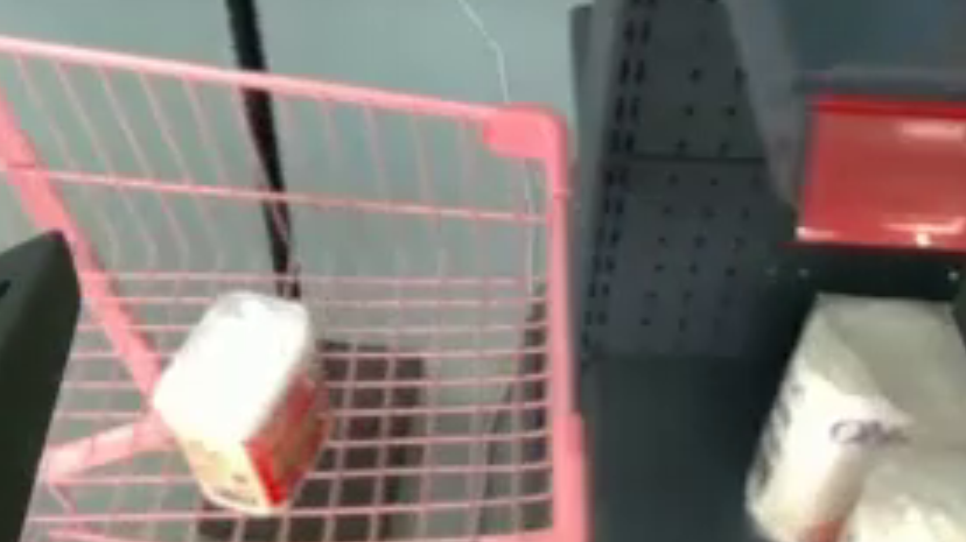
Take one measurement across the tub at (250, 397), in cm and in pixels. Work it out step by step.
Real span: about 9.2 cm
Opposite edges: (175, 350), (320, 442)
Apparent span = sqrt((320 - 175)^2 + (442 - 350)^2) = 172 px
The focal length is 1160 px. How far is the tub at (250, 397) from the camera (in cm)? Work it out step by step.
Distance from the camera = focal length * real span / apparent span = 1160 * 9.2 / 172 = 62.0 cm
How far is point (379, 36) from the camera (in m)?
1.914
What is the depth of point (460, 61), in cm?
187.7
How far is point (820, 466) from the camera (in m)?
0.625
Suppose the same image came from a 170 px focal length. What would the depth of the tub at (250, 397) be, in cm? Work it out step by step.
Distance from the camera = focal length * real span / apparent span = 170 * 9.2 / 172 = 9.1 cm
